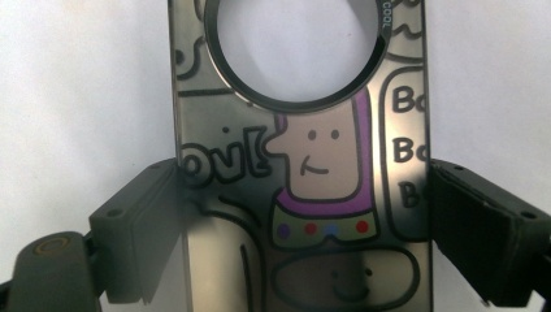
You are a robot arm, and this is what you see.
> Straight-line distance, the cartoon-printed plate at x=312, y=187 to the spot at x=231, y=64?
Approximately 48 millimetres
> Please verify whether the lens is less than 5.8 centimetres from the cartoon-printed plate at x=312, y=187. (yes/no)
No
